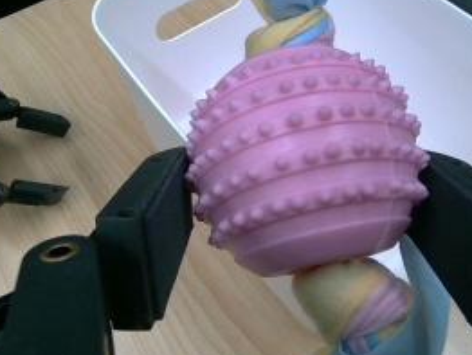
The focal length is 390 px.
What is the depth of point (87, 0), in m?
0.457
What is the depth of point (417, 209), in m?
0.096
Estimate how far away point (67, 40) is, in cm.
42.6
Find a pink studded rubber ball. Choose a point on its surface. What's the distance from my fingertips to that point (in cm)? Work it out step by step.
Where the fingertips would meet: at (300, 186), depth ≈ 11.2 cm
Pink studded rubber ball: at (308, 159), depth ≈ 7.6 cm
Ahead = object depth − fingertip depth = 7.6 − 11.2 = -3.6 cm
Right of the fingertips ≈ -0.1 cm
Down from the fingertips ≈ -0.7 cm
Straight-line distance = √(ahead² + right² + down²) = √((-3.6)² + (-0.1)² + (-0.7)²) = 3.7 cm
